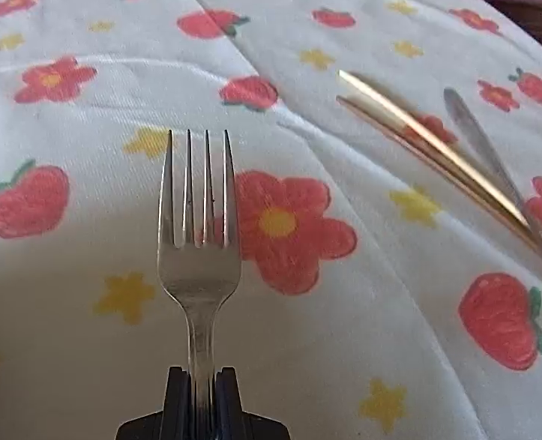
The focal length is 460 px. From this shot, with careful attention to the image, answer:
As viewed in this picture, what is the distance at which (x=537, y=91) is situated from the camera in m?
0.329

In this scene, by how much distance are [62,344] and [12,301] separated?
33 millimetres

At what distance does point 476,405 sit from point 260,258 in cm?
11.3

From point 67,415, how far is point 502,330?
18.9cm

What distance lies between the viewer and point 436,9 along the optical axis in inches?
15.62

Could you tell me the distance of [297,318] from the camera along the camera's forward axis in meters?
0.183

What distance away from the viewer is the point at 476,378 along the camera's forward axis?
0.174 metres

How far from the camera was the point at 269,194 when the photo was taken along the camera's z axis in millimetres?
223

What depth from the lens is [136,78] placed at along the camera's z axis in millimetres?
276

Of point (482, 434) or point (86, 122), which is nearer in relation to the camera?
point (482, 434)

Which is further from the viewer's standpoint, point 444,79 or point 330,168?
point 444,79

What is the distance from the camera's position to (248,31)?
32.3cm

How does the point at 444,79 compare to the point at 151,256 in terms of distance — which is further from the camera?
the point at 444,79

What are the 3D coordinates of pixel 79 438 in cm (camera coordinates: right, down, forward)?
(-6.7, 7.9, 14.2)

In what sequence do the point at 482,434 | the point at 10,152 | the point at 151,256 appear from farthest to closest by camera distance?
the point at 10,152, the point at 151,256, the point at 482,434

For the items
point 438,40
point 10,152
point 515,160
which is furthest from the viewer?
point 438,40

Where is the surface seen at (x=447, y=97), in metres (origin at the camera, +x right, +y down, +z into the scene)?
(0.125, -0.087, 0.298)

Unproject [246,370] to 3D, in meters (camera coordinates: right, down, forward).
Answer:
(-0.009, 0.057, 0.167)

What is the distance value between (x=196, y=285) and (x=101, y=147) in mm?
127

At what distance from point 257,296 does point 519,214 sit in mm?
158

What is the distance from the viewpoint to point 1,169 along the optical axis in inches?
8.66

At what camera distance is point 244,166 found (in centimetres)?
23.3

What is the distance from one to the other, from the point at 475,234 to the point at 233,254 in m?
0.137
